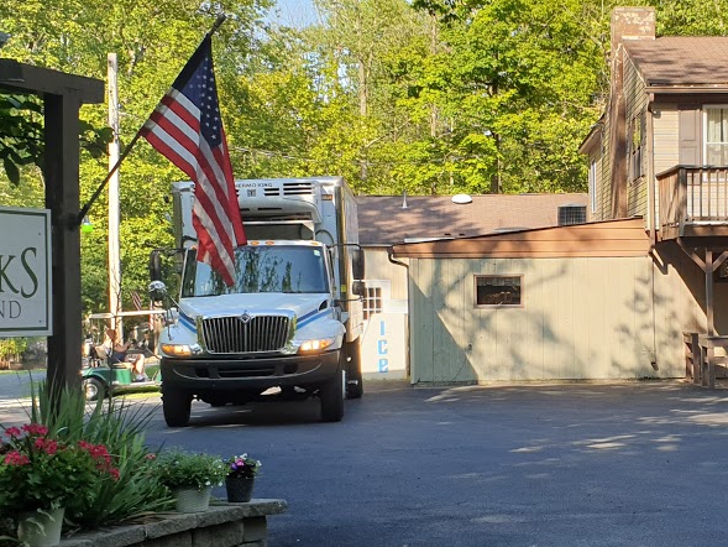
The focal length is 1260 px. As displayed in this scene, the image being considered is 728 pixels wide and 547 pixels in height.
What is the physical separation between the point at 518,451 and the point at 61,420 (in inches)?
263

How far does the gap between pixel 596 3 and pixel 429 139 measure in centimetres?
778

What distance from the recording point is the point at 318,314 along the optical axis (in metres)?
17.3

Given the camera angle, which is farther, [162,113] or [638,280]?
[638,280]

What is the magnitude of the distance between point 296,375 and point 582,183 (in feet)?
98.1

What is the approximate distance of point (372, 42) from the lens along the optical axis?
5023 cm

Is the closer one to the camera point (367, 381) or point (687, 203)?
point (687, 203)

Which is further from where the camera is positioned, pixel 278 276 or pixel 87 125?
pixel 278 276

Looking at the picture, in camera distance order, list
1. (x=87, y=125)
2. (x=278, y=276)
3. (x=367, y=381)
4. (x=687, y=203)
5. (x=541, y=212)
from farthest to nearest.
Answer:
(x=541, y=212) > (x=367, y=381) > (x=687, y=203) > (x=278, y=276) > (x=87, y=125)

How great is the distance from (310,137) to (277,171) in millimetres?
3059

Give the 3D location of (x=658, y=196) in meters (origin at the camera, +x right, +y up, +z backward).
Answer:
(5.63, 1.51, -23.76)

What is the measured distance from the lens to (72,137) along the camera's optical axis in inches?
323

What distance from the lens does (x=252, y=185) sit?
60.0 ft

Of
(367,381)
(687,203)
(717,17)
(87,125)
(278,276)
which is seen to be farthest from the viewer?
(717,17)

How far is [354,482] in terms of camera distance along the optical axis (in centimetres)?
1122

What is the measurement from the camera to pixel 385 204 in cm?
3626

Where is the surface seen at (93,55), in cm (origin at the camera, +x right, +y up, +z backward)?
(-873, 717, -4447)

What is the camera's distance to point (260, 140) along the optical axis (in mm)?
43532

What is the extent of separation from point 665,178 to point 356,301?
21.7 feet

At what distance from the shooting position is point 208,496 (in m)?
7.67

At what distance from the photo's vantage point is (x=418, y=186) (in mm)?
44541

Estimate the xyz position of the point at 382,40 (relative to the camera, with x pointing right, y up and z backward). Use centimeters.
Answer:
(84, 906, -5026)

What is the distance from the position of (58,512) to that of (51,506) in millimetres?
49
